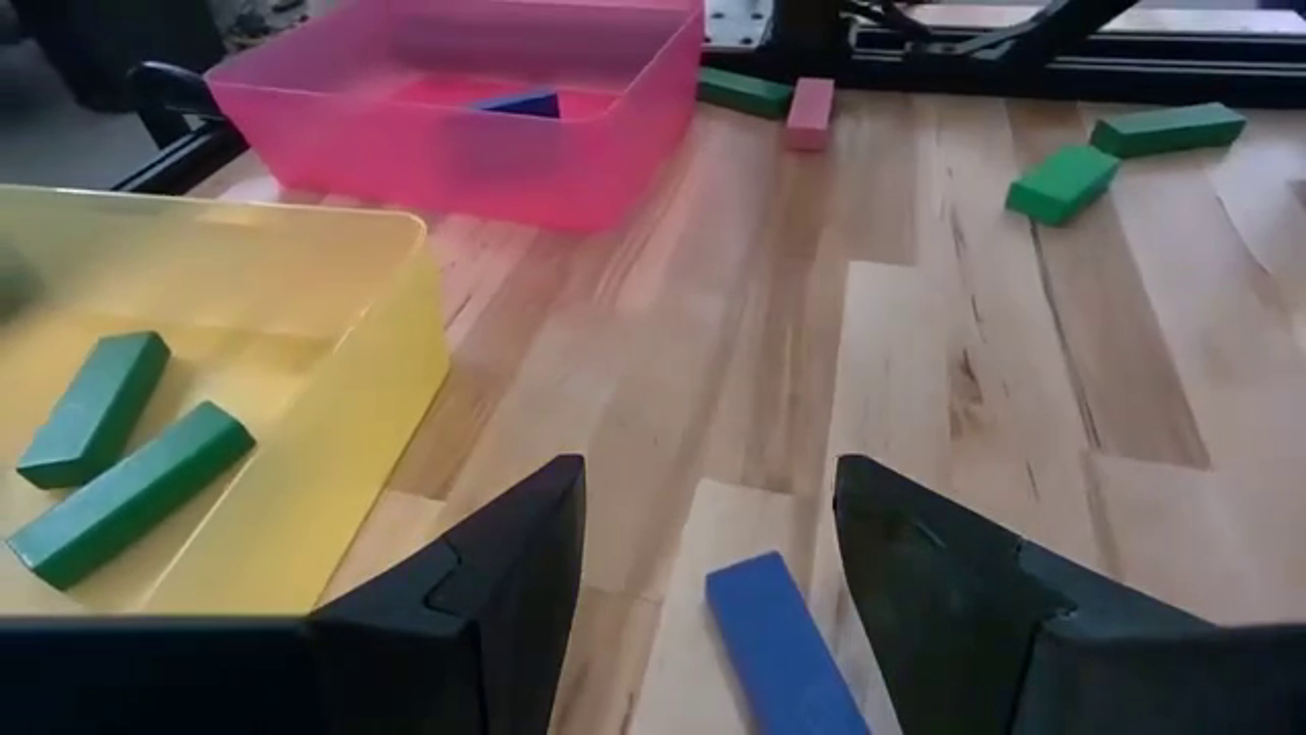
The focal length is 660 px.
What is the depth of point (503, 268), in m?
0.34
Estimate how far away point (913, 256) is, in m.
0.33
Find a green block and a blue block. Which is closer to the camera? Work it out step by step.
Green block: at (115, 509), depth ≈ 22.7 cm
Blue block: at (796, 691), depth ≈ 17.4 cm
Compare the depths: 17.4 < 22.7
Closer: blue block
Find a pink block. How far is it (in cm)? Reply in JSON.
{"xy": [813, 94], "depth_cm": 42.8}
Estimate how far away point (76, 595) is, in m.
0.22
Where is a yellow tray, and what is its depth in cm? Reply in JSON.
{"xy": [282, 292], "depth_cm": 29.5}
